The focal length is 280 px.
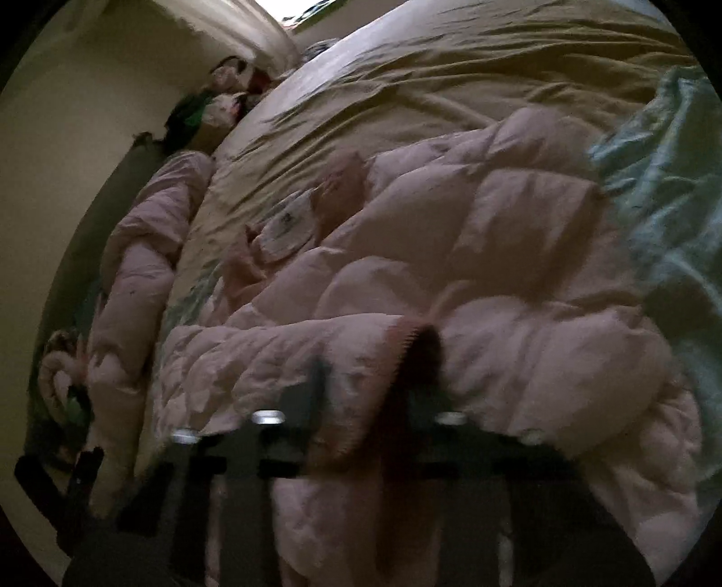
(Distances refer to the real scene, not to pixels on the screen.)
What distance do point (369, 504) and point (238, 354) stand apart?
0.124 meters

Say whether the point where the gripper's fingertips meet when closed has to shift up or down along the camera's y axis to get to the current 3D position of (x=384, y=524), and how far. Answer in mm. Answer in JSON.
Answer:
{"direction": "down", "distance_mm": 60}

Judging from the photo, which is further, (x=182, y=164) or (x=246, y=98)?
(x=246, y=98)

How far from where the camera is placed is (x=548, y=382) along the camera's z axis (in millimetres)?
86

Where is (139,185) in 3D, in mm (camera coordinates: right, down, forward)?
(-1368, -691, 1214)

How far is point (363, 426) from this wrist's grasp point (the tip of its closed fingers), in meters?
0.037

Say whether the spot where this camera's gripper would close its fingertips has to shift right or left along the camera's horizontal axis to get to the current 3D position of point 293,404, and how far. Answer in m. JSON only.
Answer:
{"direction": "left", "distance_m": 0.023}

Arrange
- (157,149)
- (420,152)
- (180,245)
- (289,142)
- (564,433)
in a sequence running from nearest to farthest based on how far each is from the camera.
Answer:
(564,433) → (420,152) → (289,142) → (180,245) → (157,149)

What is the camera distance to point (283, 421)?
0.075m

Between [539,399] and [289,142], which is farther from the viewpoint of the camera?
[289,142]

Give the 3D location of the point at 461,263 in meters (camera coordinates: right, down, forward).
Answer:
(0.055, -0.018, 0.140)

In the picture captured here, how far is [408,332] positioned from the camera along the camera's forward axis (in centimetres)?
10.2

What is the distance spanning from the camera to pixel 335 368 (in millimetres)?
109

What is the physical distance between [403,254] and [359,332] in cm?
6.9

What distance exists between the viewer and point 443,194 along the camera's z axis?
0.149m

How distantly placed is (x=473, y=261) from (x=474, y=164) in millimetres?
61

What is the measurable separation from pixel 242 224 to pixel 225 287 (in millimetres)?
190

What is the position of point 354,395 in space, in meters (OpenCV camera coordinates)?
(-0.002, 0.037, 0.098)

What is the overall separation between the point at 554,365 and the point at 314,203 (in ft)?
0.868

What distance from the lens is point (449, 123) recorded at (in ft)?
0.803

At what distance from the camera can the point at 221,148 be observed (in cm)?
120.1

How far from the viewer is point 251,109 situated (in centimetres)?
136.1

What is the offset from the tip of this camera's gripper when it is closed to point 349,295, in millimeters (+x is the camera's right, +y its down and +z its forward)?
(-7, -37, 43)

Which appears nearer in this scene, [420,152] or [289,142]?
[420,152]

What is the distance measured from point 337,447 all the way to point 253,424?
0.037 metres

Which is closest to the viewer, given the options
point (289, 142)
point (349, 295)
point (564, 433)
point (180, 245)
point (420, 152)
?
point (564, 433)

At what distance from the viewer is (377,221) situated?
17.4cm
